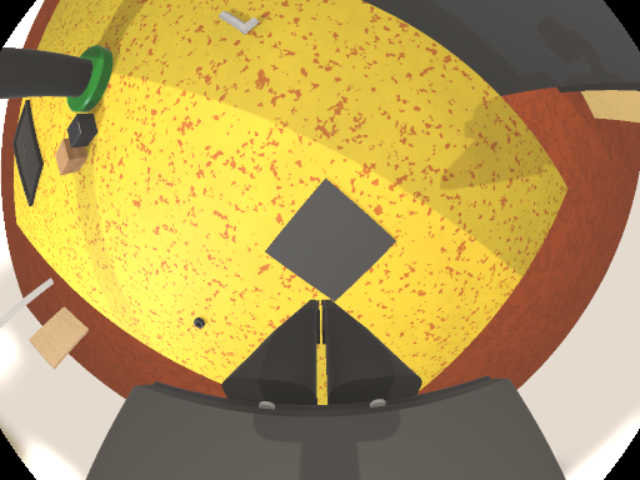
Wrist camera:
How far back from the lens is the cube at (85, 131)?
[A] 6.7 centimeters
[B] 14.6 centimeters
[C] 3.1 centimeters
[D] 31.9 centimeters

B

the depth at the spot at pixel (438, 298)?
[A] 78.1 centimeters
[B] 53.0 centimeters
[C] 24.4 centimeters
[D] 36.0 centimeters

C

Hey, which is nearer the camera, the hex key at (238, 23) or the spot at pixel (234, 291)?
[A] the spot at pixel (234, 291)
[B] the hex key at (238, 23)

B

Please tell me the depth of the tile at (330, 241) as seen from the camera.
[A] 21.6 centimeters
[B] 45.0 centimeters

A

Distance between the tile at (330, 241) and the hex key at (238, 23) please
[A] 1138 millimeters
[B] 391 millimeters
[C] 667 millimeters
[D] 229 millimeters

D

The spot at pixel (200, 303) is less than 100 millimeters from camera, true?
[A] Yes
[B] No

B

